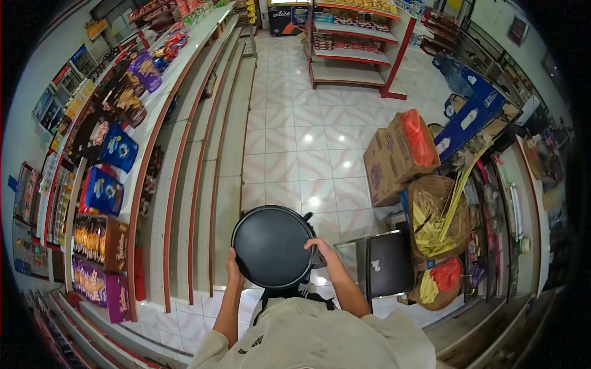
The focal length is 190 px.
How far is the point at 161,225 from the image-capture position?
0.62 metres

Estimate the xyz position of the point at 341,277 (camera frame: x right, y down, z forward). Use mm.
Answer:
(153, 274, 506)

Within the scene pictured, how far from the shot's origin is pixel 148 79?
0.57 meters

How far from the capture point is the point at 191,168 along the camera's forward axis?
925 millimetres

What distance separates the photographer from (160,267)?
1.844 feet

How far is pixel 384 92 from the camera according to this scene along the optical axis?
190.1 cm

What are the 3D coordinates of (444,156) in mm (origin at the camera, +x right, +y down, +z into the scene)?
(919, -176, 848)

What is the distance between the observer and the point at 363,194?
4.906 ft

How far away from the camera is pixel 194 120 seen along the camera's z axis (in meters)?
1.03

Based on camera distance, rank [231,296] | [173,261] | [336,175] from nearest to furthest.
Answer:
[231,296] → [173,261] → [336,175]

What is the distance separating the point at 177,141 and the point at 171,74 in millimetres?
355

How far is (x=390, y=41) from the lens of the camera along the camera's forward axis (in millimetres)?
1472

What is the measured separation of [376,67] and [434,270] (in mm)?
2326

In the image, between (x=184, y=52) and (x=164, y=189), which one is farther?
(x=184, y=52)

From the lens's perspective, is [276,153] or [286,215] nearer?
[286,215]

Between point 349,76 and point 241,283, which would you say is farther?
point 349,76

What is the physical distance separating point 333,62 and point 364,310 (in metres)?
2.29

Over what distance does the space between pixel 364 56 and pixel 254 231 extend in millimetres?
2216

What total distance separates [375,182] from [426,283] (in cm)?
89.3

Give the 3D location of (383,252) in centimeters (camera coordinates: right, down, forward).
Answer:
(54.4, 39.4, 97.2)

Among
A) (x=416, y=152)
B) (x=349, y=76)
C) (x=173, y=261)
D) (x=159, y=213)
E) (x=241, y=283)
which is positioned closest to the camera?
(x=241, y=283)

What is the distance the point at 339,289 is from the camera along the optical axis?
1.596 ft

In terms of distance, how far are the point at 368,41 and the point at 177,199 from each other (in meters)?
2.40
